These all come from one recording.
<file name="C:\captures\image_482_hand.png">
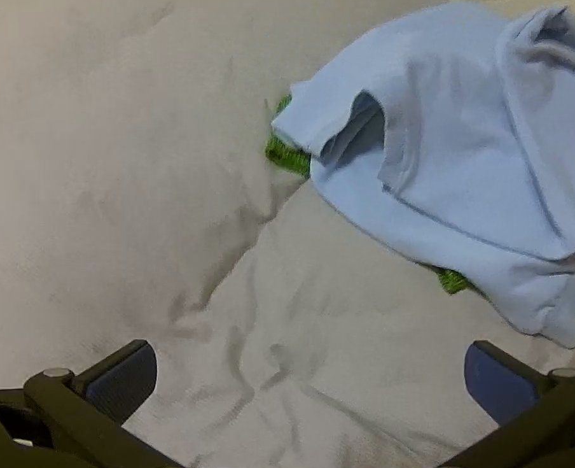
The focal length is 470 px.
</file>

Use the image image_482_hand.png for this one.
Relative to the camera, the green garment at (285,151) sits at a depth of 0.485 m.
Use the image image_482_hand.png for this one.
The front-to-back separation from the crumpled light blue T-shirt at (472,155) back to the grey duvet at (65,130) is 0.081 m.
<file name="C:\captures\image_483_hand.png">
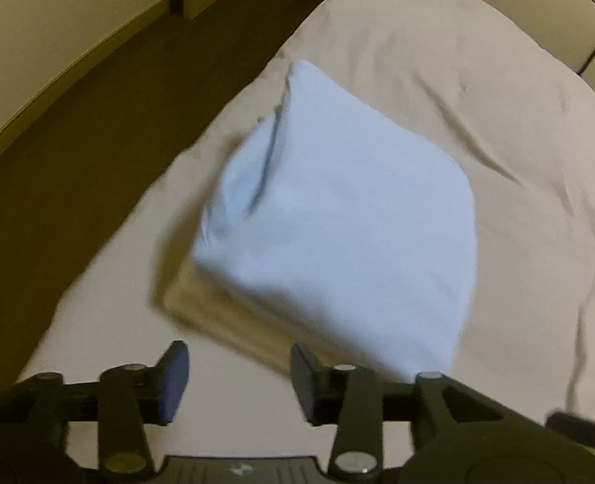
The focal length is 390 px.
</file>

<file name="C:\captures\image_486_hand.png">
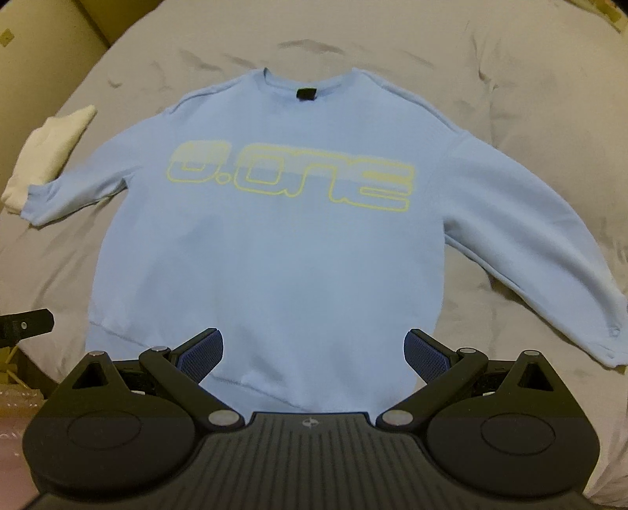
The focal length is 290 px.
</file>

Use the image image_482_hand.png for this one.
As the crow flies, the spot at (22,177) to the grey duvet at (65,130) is 0.070 m.
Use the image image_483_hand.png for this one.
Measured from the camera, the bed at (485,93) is 0.639 m away.
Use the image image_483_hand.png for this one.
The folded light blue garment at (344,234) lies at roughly 0.301 m from the camera.
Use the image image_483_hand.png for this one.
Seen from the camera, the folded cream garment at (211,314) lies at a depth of 0.317 m.
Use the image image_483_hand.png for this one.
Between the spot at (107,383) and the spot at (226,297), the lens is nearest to the spot at (107,383).
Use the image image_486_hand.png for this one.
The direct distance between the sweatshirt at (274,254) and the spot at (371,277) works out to 0.111 m.
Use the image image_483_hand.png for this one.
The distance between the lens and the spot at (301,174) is 0.299 m.
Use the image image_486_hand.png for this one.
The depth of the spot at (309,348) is 0.288 m.
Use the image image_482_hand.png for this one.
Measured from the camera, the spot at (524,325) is 0.372 m away.
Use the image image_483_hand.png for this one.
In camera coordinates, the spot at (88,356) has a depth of 0.272 m.
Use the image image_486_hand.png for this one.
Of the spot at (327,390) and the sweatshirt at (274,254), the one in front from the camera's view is the spot at (327,390).
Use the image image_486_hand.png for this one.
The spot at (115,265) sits 0.357 m from the camera.
